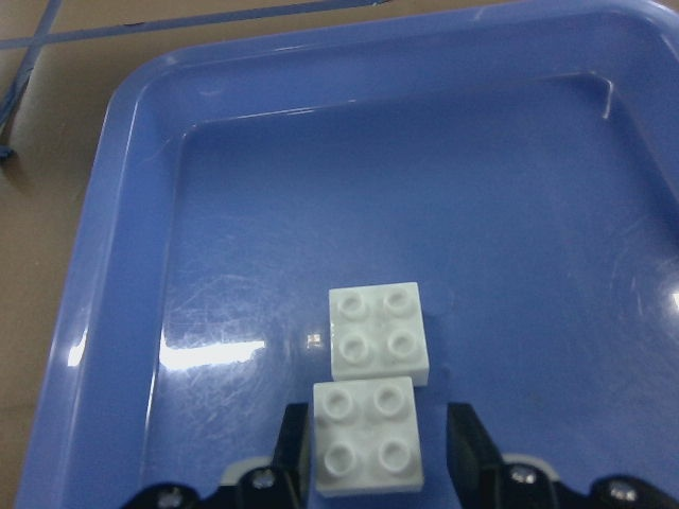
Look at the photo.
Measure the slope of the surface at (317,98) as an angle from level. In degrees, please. 72
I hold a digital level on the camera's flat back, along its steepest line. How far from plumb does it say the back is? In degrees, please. 58
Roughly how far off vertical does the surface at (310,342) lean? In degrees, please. 89
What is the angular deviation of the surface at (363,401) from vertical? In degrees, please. 83
